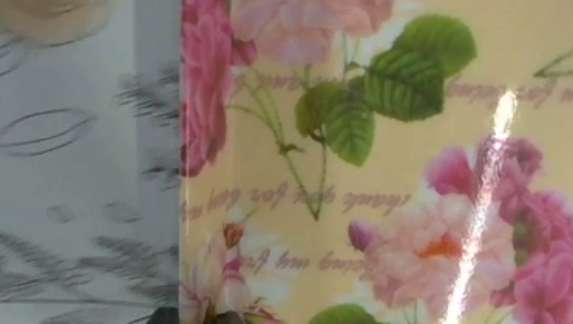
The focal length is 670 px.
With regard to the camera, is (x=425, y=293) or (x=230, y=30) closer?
(x=230, y=30)

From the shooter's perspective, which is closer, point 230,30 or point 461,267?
point 230,30

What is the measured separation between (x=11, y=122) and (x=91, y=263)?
1.36 inches

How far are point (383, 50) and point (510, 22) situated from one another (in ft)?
0.08

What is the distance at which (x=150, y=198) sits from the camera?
0.14 metres

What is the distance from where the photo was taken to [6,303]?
14.1 centimetres

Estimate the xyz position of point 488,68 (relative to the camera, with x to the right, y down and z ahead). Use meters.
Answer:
(0.040, -0.018, 0.142)

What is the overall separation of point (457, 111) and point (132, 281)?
0.256 feet

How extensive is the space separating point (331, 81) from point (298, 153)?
0.02m

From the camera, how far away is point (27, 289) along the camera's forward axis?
0.14 metres

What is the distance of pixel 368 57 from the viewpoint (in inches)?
5.43

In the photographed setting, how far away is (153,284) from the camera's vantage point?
0.15 metres

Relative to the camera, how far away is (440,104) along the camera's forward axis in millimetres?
143

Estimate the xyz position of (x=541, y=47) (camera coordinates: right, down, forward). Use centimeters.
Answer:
(4.9, -2.2, 14.2)

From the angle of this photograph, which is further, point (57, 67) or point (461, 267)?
point (461, 267)

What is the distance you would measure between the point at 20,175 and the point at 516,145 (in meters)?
0.10

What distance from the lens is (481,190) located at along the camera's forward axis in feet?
0.49

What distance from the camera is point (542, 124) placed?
14.7cm

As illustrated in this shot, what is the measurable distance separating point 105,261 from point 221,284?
26 mm

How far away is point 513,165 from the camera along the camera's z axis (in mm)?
149

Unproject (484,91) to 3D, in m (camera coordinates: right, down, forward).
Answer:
(0.039, -0.014, 0.143)
